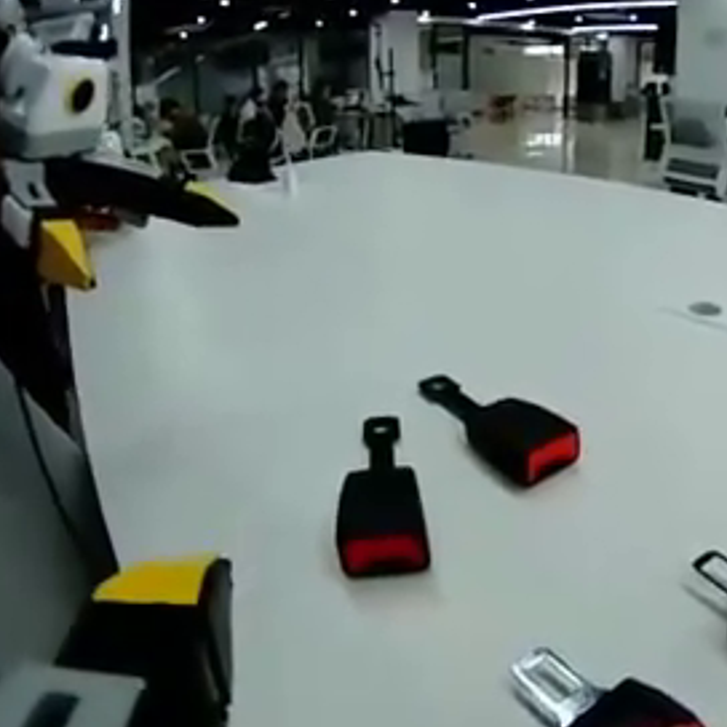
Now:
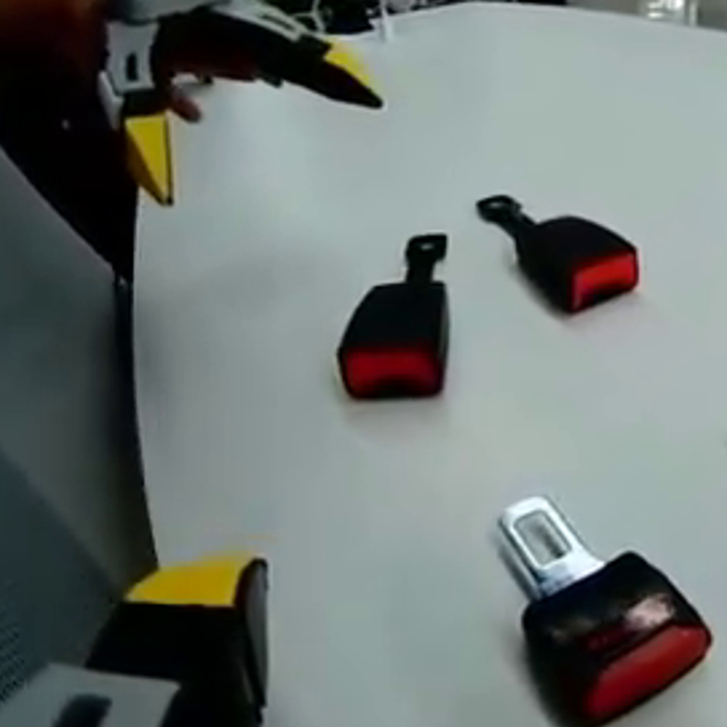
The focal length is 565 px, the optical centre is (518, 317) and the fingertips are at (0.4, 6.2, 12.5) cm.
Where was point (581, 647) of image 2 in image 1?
out of view
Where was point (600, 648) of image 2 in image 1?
out of view
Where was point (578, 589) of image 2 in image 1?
[593, 714]
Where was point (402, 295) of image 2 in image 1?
[377, 482]
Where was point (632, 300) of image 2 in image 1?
[576, 470]
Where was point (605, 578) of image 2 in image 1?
[612, 702]
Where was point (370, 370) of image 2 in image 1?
[366, 554]
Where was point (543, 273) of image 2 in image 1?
[497, 454]
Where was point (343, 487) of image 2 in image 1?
[362, 659]
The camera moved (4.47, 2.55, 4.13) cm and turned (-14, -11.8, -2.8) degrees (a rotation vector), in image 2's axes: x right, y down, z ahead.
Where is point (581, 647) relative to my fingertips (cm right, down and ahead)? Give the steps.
Match in image 1: out of view, so can't triangulate
Depth by eye ≈ 14.2 cm
Right of the camera ≈ 1.8 cm
Down from the camera ≈ 9.5 cm
From the fingertips = (right, down, depth) − fingertips = (1.8, 9.5, 14.2) − (0.4, 6.2, 12.5) = (1.4, 3.3, 1.7) cm
Would closing now pinch that exact spot? no
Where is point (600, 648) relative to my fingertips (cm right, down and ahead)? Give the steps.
Match in image 1: out of view, so can't triangulate
Depth by eye ≈ 14.1 cm
Right of the camera ≈ 2.4 cm
Down from the camera ≈ 9.5 cm
From the fingertips = (right, down, depth) − fingertips = (2.4, 9.5, 14.1) − (0.4, 6.2, 12.5) = (2.0, 3.3, 1.6) cm
Would closing now pinch that exact spot? no
